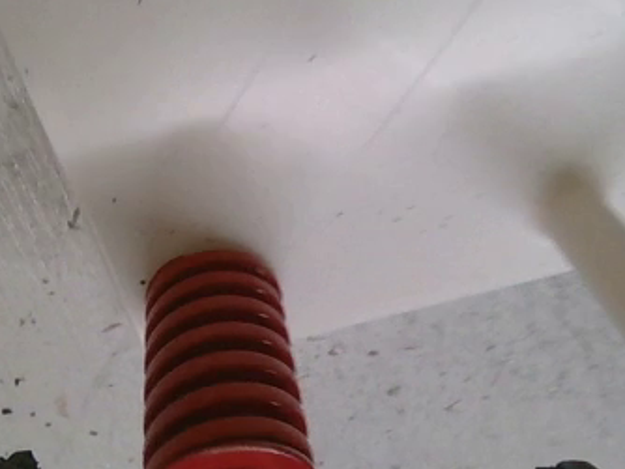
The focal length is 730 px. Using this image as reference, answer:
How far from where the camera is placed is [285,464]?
115mm

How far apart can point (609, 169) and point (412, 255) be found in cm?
4.5

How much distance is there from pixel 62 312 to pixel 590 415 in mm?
167

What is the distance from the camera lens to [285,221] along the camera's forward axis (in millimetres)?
150

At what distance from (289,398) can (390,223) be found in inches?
1.87

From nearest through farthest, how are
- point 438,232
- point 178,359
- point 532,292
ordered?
point 178,359 < point 438,232 < point 532,292

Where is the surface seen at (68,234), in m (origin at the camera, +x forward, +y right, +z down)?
(0.161, -0.054, 0.000)

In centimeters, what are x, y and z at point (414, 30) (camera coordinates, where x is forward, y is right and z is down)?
(13.1, 1.8, -3.6)

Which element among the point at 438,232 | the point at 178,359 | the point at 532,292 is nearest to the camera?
the point at 178,359

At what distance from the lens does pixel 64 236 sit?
16.1cm

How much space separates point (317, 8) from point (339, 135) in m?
0.025

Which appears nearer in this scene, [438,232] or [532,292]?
[438,232]

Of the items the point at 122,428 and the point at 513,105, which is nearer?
the point at 513,105

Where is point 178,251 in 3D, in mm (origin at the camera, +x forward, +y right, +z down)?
(150, -28, 3)

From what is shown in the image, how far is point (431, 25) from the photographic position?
13.1cm

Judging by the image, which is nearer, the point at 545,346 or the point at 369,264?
the point at 369,264

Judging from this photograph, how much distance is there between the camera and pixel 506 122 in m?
0.145

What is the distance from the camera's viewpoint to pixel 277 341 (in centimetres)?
13.6

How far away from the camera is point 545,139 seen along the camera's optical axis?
0.491 ft

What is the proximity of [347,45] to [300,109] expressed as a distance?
1.4cm

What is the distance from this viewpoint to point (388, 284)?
0.165 metres

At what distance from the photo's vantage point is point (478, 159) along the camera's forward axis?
0.490 feet

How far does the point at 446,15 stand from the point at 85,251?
0.093 m
